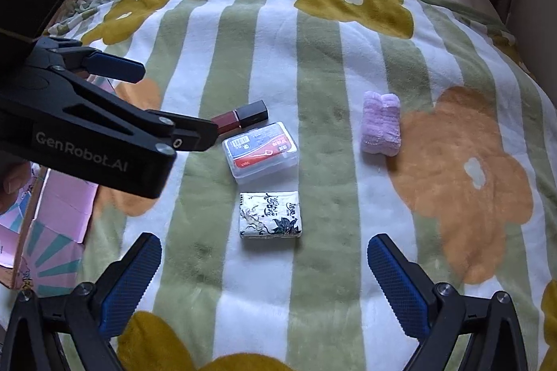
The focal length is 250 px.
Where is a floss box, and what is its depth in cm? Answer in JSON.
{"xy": [260, 148], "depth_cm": 27.6}
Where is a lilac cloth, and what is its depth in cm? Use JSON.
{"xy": [381, 124], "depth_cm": 26.8}
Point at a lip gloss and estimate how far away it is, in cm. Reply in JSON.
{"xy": [240, 117], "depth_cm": 31.2}
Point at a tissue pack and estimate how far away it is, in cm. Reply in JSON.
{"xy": [271, 214], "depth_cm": 24.3}
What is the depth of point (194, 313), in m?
0.21
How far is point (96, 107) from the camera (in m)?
0.08
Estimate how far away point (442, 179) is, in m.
0.25
